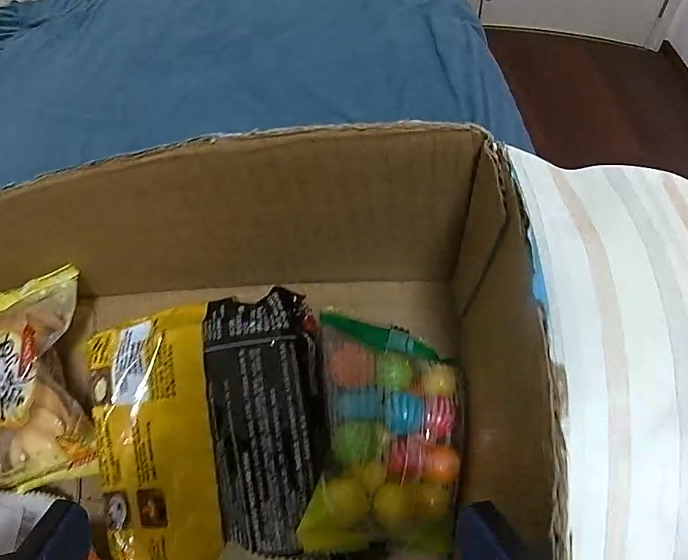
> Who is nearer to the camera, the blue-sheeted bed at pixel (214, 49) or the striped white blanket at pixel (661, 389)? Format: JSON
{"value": "striped white blanket"}
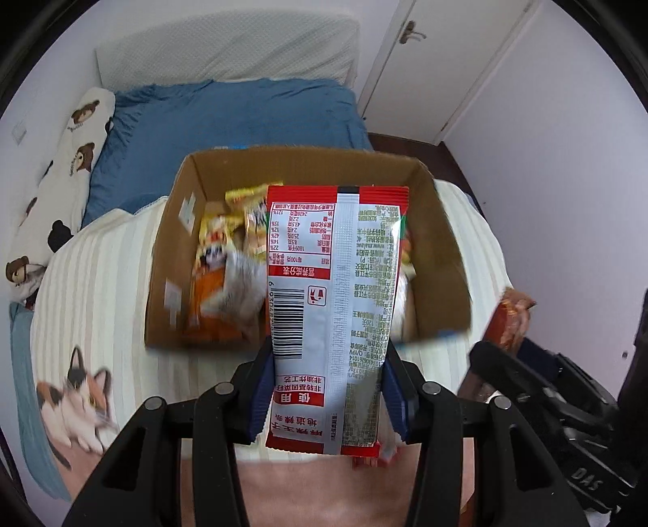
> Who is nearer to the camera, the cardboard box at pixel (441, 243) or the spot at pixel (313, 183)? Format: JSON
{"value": "cardboard box at pixel (441, 243)"}
